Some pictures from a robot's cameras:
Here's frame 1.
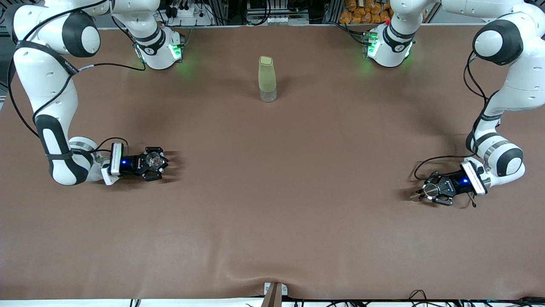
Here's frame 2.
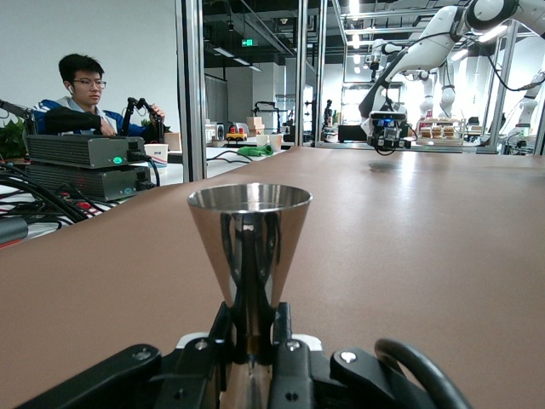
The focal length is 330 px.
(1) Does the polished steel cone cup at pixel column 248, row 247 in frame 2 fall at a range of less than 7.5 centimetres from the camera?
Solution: no
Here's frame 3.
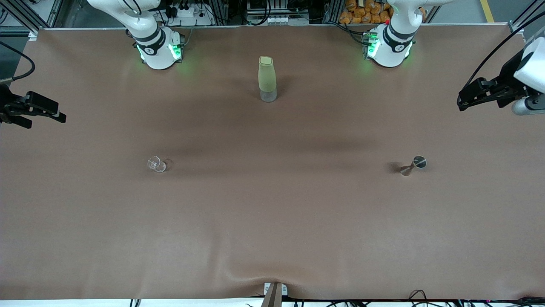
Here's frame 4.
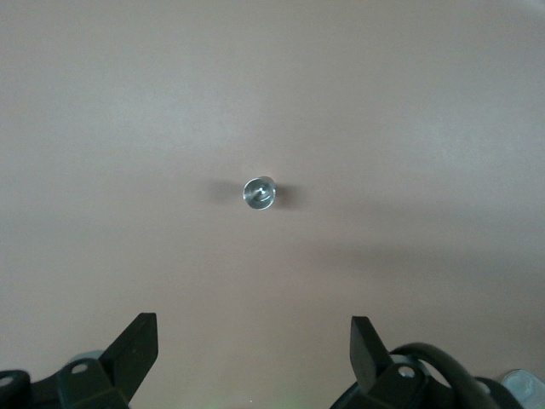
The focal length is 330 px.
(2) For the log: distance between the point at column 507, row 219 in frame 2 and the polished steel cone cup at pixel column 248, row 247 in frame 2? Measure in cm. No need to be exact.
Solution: The point at column 507, row 219 in frame 2 and the polished steel cone cup at pixel column 248, row 247 in frame 2 are 55 centimetres apart.
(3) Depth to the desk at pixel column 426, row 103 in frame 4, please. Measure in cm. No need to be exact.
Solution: The z-distance from the camera to the desk at pixel column 426, row 103 in frame 4 is 59 centimetres.
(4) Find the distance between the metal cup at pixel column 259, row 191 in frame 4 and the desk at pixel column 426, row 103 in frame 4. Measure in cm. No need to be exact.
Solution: Measured point to point, the metal cup at pixel column 259, row 191 in frame 4 and the desk at pixel column 426, row 103 in frame 4 are 34 centimetres apart.
